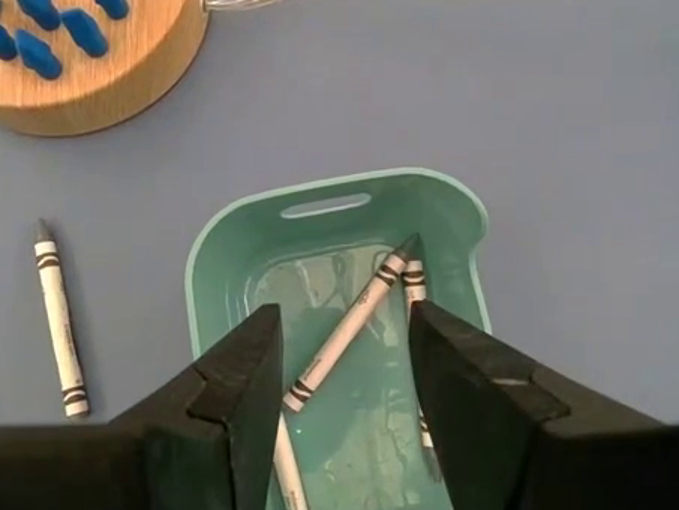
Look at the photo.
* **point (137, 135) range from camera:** 22.8 cm
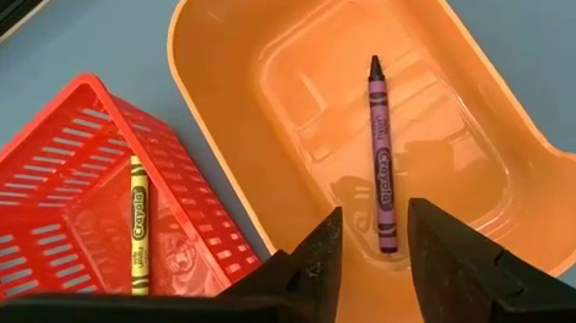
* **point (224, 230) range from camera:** 19.2 cm
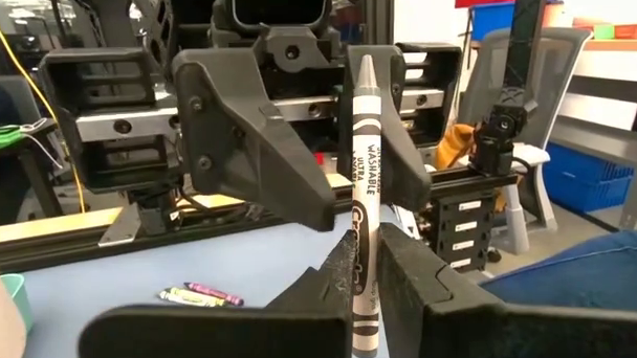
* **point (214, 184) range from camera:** 14.4 cm
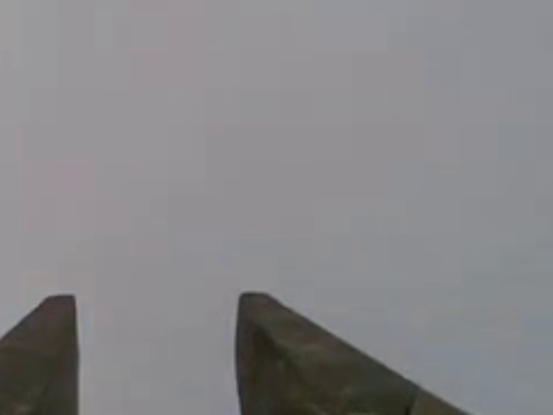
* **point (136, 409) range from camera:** 18.5 cm
